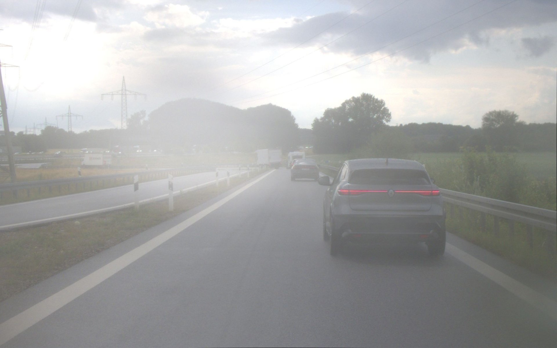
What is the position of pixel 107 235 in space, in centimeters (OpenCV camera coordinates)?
(-337, 129, 1976)

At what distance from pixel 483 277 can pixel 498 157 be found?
21.9 m

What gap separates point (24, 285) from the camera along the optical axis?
39.5 feet

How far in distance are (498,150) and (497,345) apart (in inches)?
1088

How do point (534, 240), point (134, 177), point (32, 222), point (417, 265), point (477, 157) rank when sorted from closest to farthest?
point (417, 265), point (534, 240), point (32, 222), point (134, 177), point (477, 157)

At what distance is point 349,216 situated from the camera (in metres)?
14.1

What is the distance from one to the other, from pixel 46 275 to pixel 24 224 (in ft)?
33.6

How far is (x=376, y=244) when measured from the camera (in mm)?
14016

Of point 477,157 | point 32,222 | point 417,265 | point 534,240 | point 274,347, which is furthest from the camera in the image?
point 477,157

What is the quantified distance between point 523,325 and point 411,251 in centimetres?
476

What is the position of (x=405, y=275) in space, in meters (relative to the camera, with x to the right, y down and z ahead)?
(1.81, 1.47, 13.98)

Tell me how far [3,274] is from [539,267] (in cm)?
737

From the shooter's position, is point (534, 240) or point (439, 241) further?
point (534, 240)

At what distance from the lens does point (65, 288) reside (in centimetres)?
1148

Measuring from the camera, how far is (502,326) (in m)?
9.16

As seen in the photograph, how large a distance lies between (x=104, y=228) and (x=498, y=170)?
17.9 m

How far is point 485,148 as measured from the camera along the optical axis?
118ft

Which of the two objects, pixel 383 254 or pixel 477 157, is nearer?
pixel 383 254

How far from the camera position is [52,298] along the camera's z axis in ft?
34.7

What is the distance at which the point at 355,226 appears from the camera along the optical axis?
46.2ft

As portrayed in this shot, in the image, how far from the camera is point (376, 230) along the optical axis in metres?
14.1

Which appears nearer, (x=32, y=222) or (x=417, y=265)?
(x=417, y=265)

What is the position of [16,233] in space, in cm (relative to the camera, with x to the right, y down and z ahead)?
(-531, 128, 2026)
